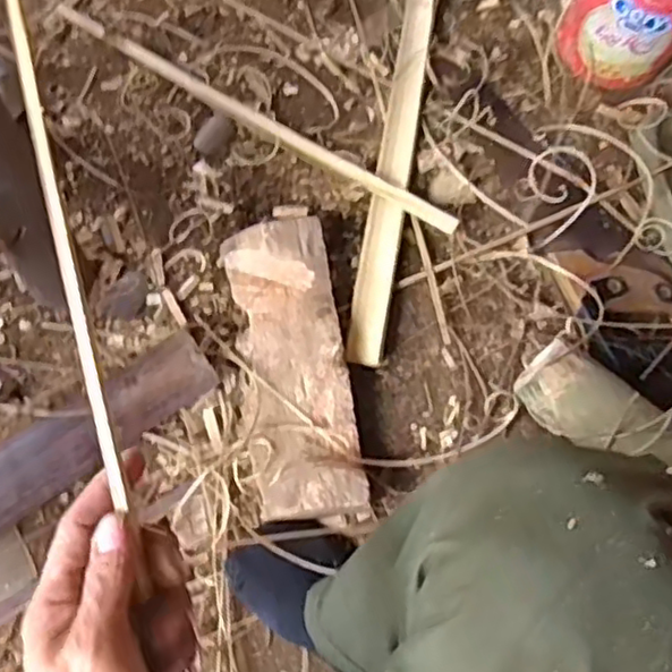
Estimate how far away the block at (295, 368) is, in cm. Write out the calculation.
Opposite edges: (273, 218), (327, 524)
Actual size ≈ 30.5 cm
Size in the image = √((327 − 273)² + (524 − 218)²) = 311 px
Focal length ≈ 750 px
Distance = focal length × actual size / size in the image = 750 × 30.5 / 311 = 73.6 cm
